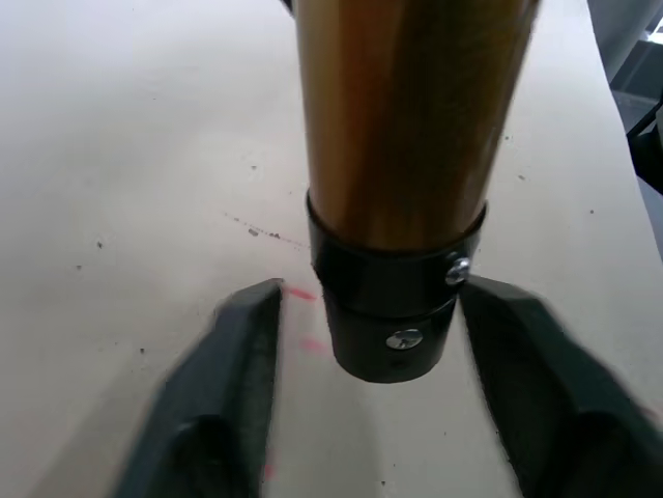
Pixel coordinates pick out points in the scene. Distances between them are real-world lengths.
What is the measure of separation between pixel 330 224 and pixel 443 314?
32 mm

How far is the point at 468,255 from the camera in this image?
0.236 ft

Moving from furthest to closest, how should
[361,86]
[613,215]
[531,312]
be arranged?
1. [613,215]
2. [531,312]
3. [361,86]

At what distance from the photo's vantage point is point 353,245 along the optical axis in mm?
66

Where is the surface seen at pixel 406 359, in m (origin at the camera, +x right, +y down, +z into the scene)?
(0.016, 0.023, 0.086)

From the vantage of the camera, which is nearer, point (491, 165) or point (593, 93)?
point (491, 165)

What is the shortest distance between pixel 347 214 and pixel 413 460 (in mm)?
76

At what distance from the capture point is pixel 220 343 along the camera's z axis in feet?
0.22

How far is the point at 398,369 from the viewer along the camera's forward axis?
0.09 m

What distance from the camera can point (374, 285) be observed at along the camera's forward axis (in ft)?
0.23

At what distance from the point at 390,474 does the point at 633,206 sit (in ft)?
0.63

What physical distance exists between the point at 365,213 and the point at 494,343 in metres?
0.04

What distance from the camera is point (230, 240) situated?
0.515 ft

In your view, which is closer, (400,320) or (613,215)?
(400,320)

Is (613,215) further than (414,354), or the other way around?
(613,215)

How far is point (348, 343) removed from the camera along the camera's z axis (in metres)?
0.09

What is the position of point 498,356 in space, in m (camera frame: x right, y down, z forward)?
(0.032, 0.021, 0.077)

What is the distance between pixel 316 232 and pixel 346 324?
0.02 meters

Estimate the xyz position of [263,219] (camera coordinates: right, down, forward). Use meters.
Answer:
(-0.028, -0.011, 0.167)

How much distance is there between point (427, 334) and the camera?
0.08 m

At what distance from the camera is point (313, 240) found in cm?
7.1

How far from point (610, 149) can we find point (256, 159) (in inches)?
8.16

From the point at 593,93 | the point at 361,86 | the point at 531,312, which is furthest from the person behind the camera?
the point at 593,93
